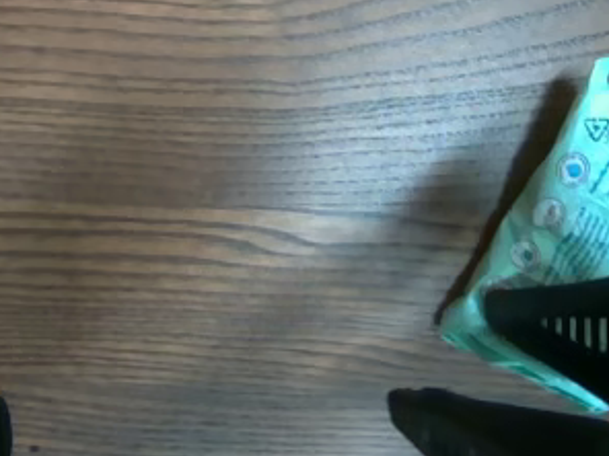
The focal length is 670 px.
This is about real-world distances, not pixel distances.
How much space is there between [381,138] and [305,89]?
0.119ft

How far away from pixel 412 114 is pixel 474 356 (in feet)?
0.33

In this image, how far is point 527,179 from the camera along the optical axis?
269mm

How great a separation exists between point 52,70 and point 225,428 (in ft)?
0.52

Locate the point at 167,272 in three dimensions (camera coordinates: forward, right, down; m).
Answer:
(0.268, -0.054, 0.017)

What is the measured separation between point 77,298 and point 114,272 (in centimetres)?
1.8

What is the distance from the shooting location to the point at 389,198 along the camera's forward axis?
0.881 ft

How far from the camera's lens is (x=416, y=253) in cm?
27.0

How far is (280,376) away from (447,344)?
0.07 m

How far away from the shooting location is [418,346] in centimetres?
27.3

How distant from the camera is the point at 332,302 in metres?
0.27

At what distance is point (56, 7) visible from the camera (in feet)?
0.85

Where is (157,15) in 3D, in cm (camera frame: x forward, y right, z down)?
(26.1, -5.8, -8.5)

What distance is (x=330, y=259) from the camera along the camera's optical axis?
26.9 centimetres

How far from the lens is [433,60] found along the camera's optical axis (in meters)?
0.27

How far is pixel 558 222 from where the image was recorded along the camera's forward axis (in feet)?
0.81

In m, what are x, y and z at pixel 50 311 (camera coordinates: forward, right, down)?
(0.267, -0.100, 0.033)

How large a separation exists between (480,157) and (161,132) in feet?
0.42
